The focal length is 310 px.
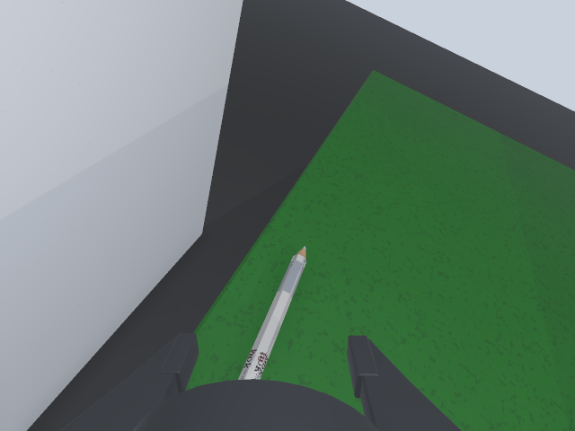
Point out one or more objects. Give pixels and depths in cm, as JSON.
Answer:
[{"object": "pencil", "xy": [274, 319], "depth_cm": 15.5}]

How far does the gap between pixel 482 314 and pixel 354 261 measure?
94 mm

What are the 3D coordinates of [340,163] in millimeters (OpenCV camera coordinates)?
(47, -46, 279)

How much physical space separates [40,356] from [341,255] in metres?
0.520

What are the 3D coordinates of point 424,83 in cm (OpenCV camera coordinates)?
(109.7, -106.1, 251.2)

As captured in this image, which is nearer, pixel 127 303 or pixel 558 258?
pixel 558 258

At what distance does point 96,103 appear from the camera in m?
0.331

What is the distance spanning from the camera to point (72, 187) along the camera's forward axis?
0.359m

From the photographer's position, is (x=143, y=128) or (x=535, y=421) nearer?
(x=535, y=421)

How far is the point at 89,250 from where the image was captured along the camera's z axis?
0.450 m

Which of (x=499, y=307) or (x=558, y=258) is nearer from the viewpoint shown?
(x=499, y=307)

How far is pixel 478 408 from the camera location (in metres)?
0.166

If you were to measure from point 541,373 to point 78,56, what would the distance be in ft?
1.422

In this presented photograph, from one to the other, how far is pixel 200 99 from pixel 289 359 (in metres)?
0.481

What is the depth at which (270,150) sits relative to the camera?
1.296m

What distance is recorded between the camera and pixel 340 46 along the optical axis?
8.141 feet

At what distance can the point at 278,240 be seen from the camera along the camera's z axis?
7.87 inches

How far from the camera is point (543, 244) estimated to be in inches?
11.52
